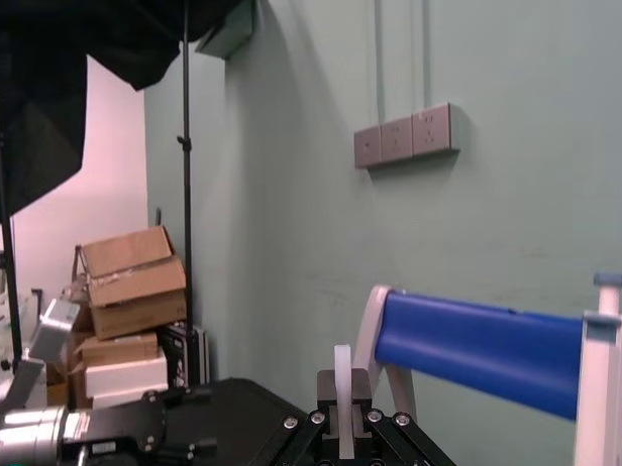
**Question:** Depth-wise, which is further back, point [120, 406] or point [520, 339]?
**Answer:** Probably point [120, 406].

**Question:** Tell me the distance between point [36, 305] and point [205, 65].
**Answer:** roughly 170.8 centimetres

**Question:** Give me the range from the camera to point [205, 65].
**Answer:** It's about 177.4 centimetres away.

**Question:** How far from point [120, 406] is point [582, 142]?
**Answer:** 72.4 centimetres

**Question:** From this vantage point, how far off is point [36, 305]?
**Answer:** Approximately 231.1 centimetres.

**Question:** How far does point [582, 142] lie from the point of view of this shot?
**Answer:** Approximately 59.5 centimetres.

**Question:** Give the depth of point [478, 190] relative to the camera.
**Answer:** I'd say 73.6 centimetres.

